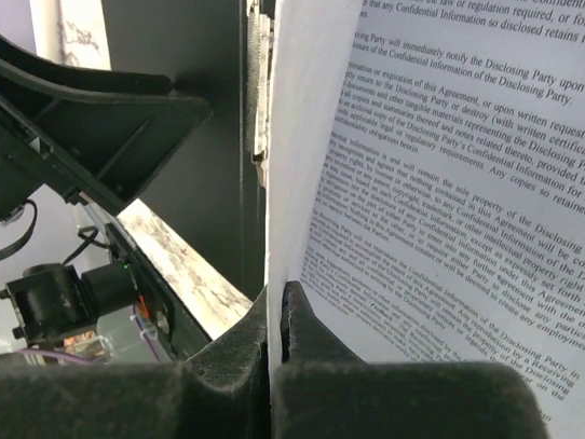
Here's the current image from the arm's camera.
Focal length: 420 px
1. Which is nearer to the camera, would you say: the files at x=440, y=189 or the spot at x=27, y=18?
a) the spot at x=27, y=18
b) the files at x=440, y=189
b
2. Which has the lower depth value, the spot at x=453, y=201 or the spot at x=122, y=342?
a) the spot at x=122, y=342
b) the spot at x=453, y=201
b
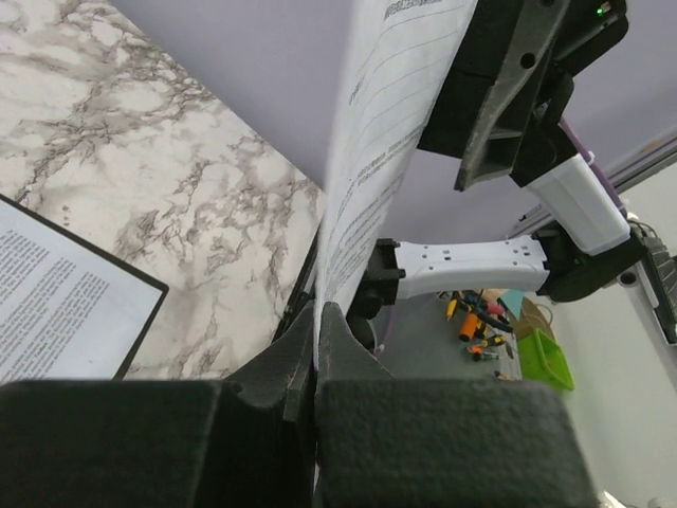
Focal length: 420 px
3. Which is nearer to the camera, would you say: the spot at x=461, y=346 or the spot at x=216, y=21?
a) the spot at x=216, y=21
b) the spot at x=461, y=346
a
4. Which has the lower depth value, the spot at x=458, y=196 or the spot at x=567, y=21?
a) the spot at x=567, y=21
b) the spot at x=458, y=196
a
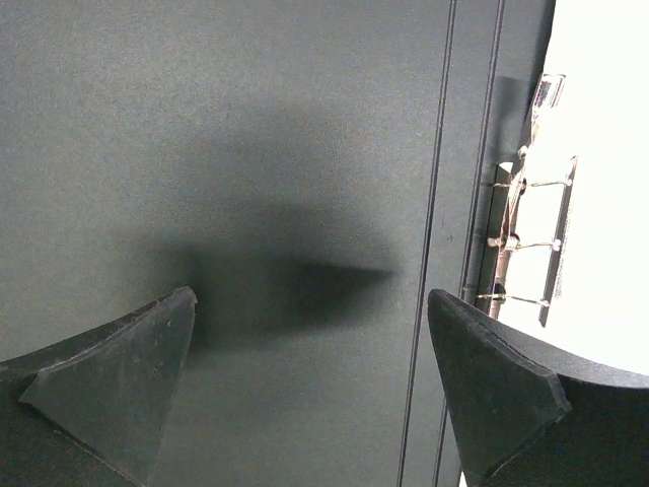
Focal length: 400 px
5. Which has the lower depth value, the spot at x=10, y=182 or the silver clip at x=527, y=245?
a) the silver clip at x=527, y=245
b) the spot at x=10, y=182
b
